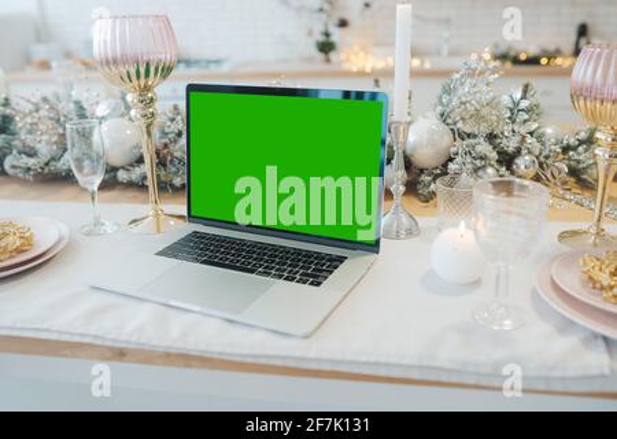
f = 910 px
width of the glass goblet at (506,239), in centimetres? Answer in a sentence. I'd estimate 7 cm.
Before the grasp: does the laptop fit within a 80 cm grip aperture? yes
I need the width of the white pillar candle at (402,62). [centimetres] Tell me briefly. Around 2 cm across.
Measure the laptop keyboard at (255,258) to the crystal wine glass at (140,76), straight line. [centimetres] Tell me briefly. Somewhere around 33 cm.
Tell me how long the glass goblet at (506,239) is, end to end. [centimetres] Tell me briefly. Around 17 cm, longest side.
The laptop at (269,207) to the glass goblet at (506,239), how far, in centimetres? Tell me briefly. ~37 cm
